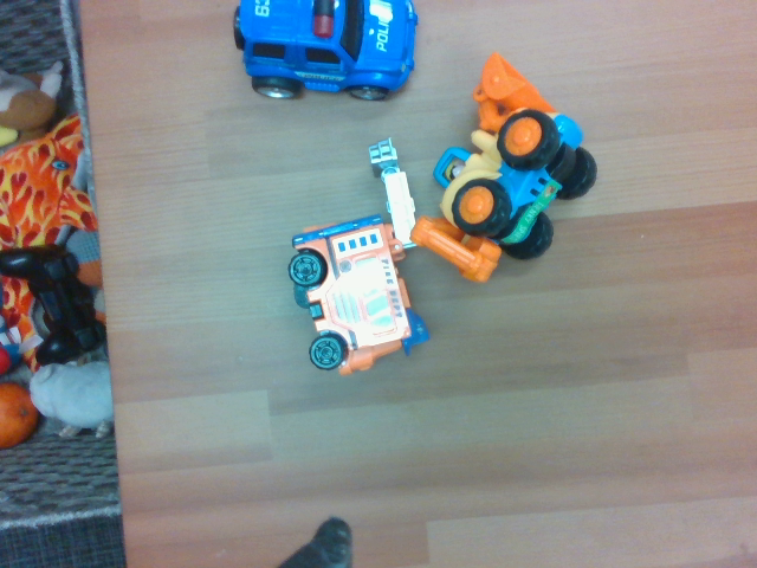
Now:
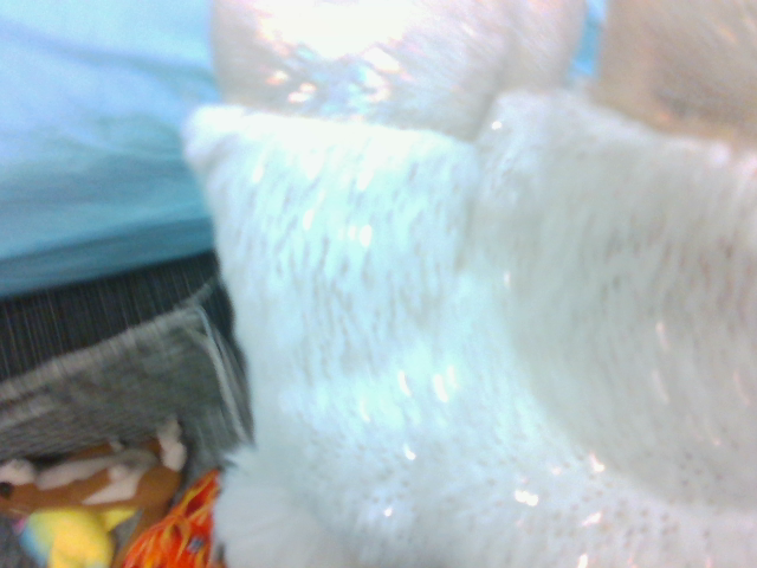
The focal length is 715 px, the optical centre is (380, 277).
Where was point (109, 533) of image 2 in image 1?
out of view
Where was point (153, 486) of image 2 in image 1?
[27, 106]
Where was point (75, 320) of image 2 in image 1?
out of view
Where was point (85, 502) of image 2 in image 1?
out of view
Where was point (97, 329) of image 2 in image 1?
out of view
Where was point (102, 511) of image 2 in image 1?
out of view
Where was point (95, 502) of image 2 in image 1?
out of view
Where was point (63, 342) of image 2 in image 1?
out of view
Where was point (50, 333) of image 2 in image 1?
out of view
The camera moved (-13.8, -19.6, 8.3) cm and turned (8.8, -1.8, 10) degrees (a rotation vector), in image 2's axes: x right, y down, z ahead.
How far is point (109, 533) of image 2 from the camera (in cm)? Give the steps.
In image 1: out of view, so can't triangulate
Depth ≈ 69.3 cm
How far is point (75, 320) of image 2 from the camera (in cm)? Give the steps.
In image 1: out of view, so can't triangulate
Depth ≈ 64.8 cm
